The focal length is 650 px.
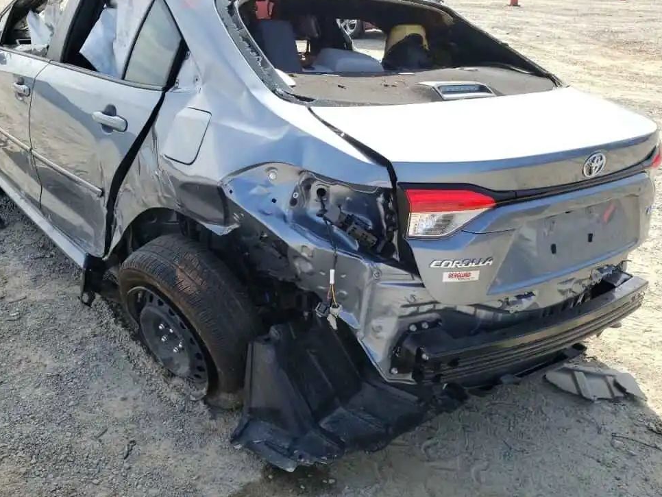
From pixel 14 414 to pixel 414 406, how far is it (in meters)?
1.71

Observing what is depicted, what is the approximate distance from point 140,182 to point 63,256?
1.64 m

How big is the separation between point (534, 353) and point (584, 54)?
1128 cm

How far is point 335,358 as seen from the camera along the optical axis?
97.3 inches

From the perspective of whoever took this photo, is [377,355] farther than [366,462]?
No

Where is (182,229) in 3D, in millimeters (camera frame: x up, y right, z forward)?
(83, -666, 2895)

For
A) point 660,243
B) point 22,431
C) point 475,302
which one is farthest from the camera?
point 660,243

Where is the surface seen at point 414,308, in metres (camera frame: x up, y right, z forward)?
(-0.19, 0.27, 2.17)

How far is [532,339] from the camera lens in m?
2.36

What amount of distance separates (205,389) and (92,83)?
1.53 m

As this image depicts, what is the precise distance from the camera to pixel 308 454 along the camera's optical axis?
7.71 feet

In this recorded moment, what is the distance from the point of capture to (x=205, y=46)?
257 cm

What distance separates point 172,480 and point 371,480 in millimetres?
773

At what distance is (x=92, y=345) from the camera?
3275 mm

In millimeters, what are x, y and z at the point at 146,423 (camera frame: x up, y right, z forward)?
(-751, -792, 2787)

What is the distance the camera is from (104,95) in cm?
293

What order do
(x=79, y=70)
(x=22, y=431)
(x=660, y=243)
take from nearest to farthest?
1. (x=22, y=431)
2. (x=79, y=70)
3. (x=660, y=243)

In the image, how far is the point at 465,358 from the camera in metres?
2.21

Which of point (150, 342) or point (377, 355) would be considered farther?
point (150, 342)

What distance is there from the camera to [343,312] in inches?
87.4

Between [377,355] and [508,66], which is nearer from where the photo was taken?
[377,355]

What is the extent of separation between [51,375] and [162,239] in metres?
0.89

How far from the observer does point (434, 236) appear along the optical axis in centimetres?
210
